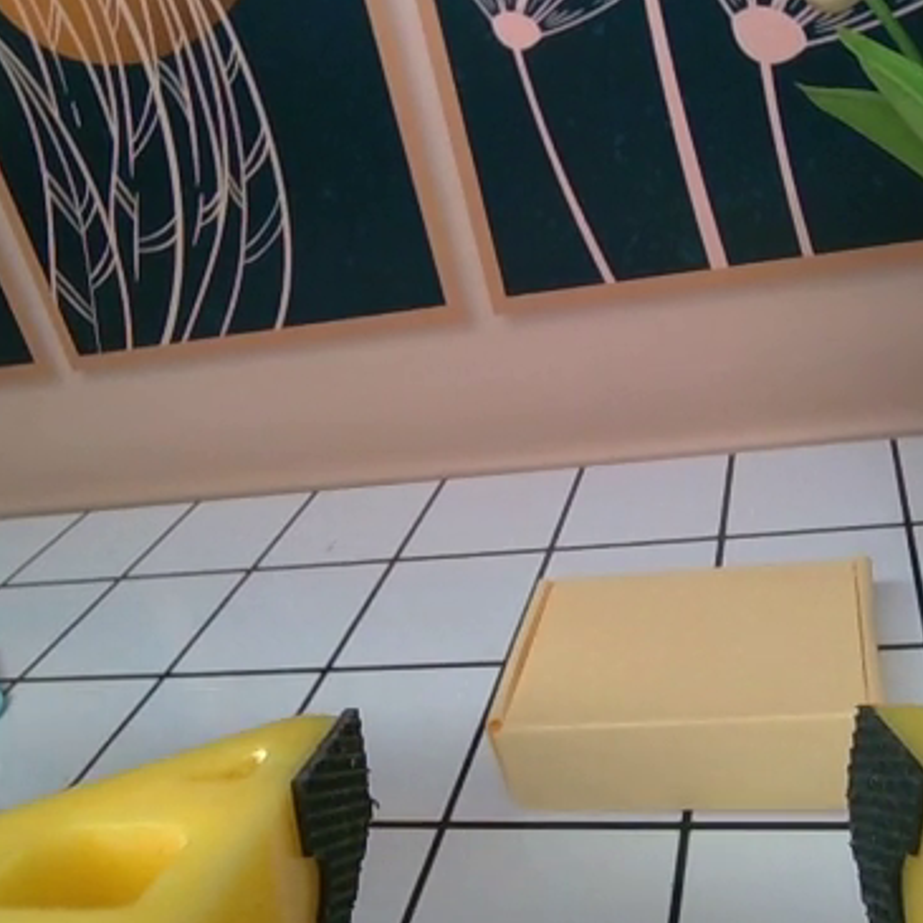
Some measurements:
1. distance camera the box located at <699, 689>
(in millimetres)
386 millimetres.
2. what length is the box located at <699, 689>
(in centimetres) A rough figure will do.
15 centimetres.
